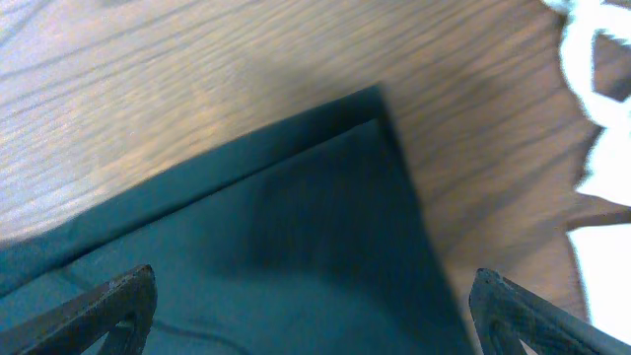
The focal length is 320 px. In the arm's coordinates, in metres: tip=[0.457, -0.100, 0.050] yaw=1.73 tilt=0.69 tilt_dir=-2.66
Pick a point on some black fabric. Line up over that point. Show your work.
Black fabric: at (274, 231)
Spot straight below the gripper: (344, 276)
Offset right in the picture ≈ -0.036 m
Offset up in the picture ≈ 0.022 m
Picture right, in the arm's axes = (cos(yaw), sin(yaw)) = (cos(1.73), sin(1.73)) = (-0.159, 0.987)
Picture up, in the arm's axes = (-sin(yaw), cos(yaw)) = (-0.987, -0.159)
Move = offset right · picture right + offset up · picture up = -0.036 · (-0.159, 0.987) + 0.022 · (-0.987, -0.159) = (-0.016, -0.039) m
New position = tip + move = (0.457, -0.100) + (-0.016, -0.039) = (0.441, -0.139) m
Length of the move = √((-0.016)² + (-0.039)²) = 0.042 m
Lined up before the move (within 0.02 m)? 0.042 ≥ 0.02, so no
